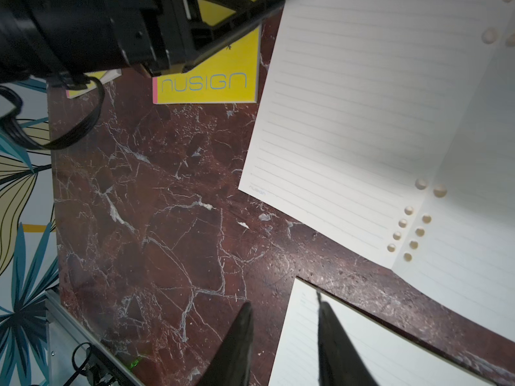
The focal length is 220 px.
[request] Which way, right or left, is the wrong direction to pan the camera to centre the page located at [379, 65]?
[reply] left
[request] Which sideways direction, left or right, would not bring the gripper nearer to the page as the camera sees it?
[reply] left
